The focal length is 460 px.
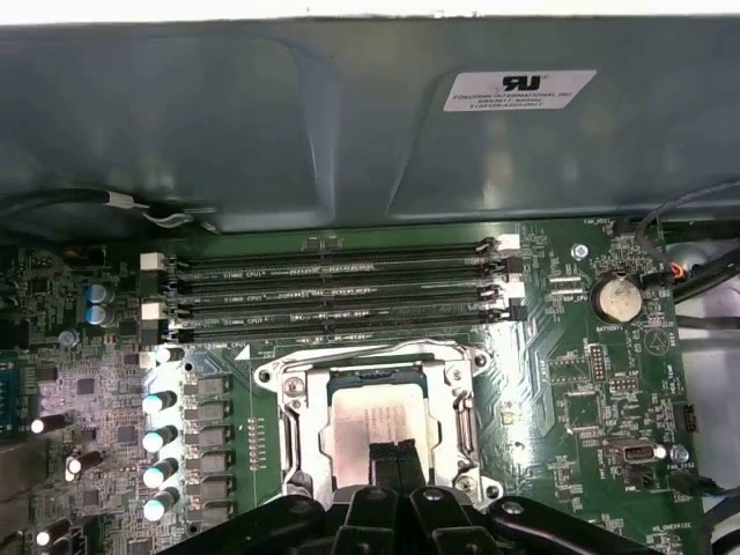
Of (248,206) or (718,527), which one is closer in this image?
(248,206)

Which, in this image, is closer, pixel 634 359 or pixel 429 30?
pixel 429 30

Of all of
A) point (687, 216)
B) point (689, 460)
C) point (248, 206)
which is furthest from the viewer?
point (687, 216)

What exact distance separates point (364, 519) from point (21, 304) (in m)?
0.180

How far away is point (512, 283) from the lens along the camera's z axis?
0.191 metres

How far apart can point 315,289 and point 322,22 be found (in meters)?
0.132

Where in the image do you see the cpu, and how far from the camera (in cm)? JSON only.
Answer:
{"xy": [363, 421], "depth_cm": 18.9}

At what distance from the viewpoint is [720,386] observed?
0.738 feet

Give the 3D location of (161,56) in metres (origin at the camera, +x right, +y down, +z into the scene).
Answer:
(-0.039, -0.043, 0.087)

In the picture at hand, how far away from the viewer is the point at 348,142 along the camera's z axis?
126 mm

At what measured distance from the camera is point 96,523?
0.599 ft

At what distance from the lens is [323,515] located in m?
0.103

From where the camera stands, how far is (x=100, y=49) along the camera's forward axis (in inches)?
3.30

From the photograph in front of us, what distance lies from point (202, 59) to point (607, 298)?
189 mm

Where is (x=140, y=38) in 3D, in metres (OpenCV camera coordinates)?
(-0.041, -0.044, 0.082)

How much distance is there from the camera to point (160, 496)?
183 mm

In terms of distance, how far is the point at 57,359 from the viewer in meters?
0.192

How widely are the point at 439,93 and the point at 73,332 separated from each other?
0.179m
